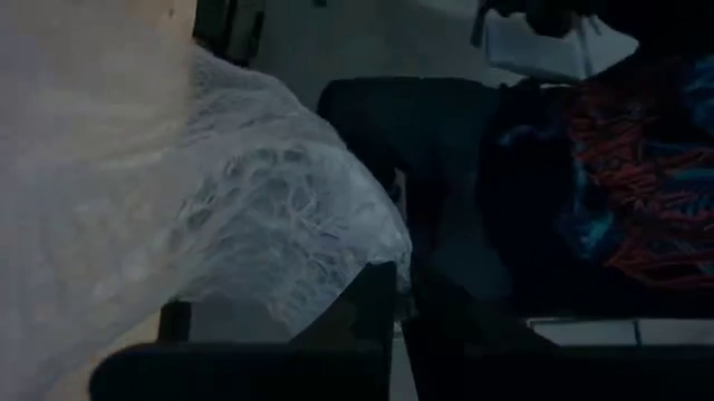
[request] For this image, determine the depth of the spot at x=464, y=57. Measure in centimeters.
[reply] Approximately 158.7 cm.
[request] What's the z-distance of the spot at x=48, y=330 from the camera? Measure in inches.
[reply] Approximately 9.9 in.
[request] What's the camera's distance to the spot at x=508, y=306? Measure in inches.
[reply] Approximately 22.6 in.
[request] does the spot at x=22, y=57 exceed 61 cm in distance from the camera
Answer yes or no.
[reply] No.
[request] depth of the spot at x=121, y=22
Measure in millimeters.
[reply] Approximately 338 mm.
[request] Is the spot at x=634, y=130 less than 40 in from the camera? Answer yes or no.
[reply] Yes.
